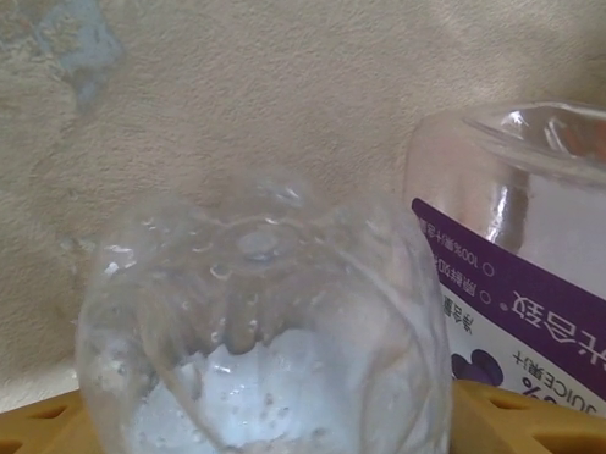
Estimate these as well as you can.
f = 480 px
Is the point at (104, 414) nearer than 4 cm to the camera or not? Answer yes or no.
No.

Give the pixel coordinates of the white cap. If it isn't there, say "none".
none

